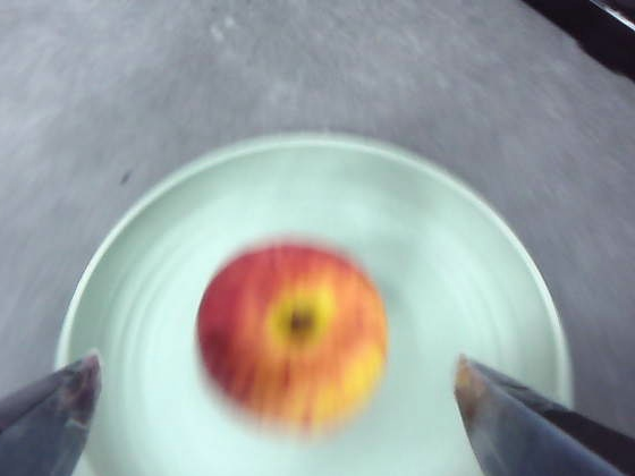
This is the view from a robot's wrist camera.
1. in the cam frame, jaws up or down toward the green plate at 175,469
down
2. What is the separation between the fingertips and the apple at 293,329? [cm] Leave out the unit.
2.9
3. how much further does the gripper need to advance to be level with the green plate at 175,469
[cm] Leave out the unit.
5.5
4. For alignment with the green plate at 175,469, would you move the gripper left or right?
left
